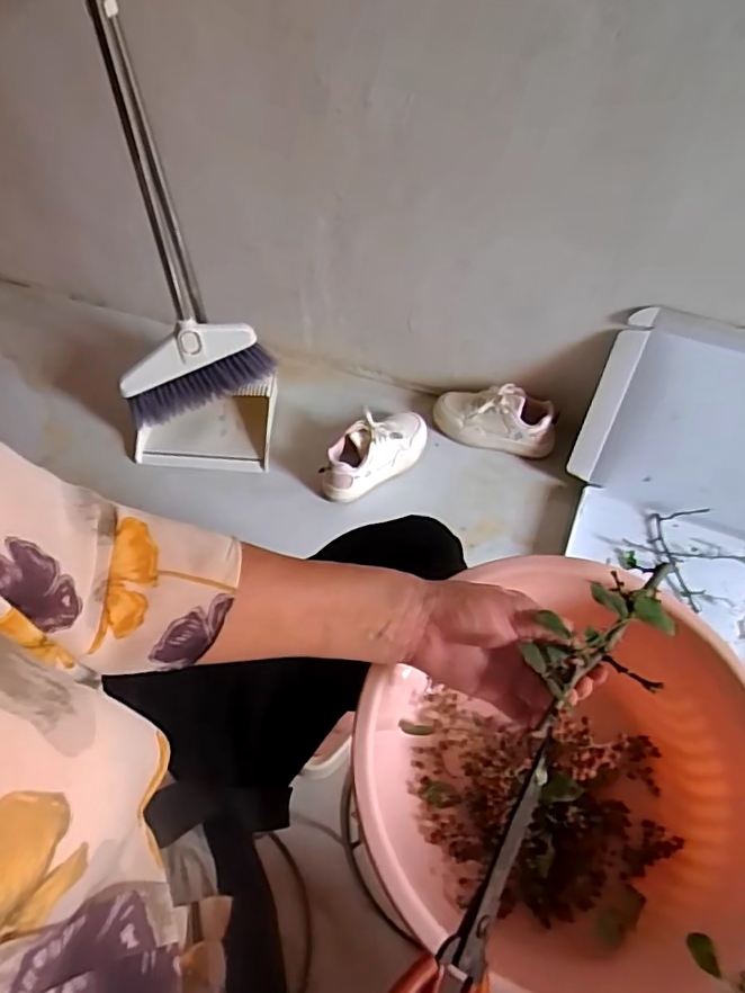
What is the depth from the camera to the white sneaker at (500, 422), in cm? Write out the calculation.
Edge pixels: (433, 406), (555, 431)
Physical span parallel to the image plane ~ 24.6 cm
Span in pixels = sqrt((555 - 433)**2 + (431 - 406)**2) = 125 px
Focal length ~ 630 px
Depth = focal length * physical span / span in pixels = 630 * 24.6 / 125 = 124.0 cm
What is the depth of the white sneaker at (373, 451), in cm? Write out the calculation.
Edge pixels: (414, 412), (329, 500)
Physical span parallel to the image plane ~ 23.7 cm
Span in pixels = sqrt((414 - 329)**2 + (500 - 412)**2) = 122 px
Depth = focal length * physical span / span in pixels = 630 * 23.7 / 122 = 122.4 cm
